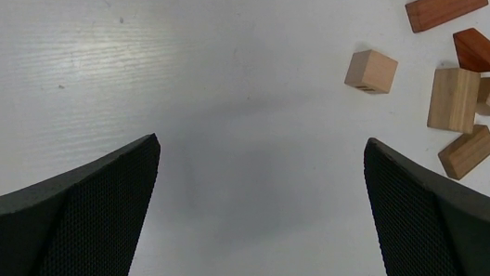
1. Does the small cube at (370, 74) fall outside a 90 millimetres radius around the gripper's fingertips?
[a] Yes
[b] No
a
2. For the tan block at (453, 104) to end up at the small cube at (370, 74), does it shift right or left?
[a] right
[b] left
b
